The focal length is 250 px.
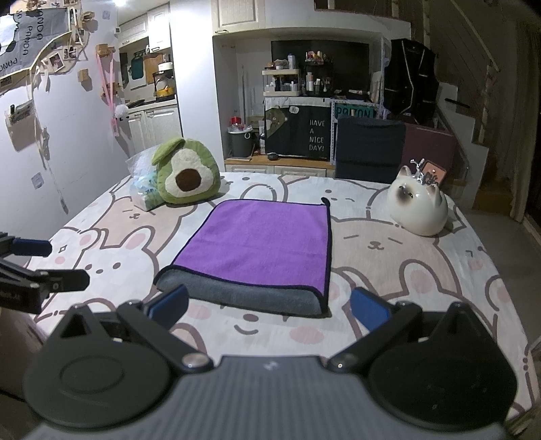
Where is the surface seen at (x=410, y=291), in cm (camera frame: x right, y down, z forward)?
(24.3, 10.7, 37.9)

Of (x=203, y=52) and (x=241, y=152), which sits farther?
(x=241, y=152)

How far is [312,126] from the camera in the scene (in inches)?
82.00

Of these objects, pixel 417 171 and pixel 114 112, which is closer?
pixel 417 171

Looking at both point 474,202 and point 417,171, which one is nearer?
point 417,171

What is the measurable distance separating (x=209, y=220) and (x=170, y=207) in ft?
0.512

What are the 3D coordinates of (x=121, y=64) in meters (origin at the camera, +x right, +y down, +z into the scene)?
(-1.913, -2.126, 2.275)

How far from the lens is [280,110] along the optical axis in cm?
208.0

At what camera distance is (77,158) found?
34.56 inches

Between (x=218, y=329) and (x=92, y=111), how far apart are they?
1.201 meters

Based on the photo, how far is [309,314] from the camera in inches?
13.95

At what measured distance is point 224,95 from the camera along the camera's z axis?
212.3cm

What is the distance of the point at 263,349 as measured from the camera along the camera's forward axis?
0.319 m

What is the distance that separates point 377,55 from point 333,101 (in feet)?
2.021

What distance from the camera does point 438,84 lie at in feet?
4.671

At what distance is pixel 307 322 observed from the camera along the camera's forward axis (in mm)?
352

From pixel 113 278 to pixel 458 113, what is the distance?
2.484 m

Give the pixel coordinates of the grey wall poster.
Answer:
(20, 47)
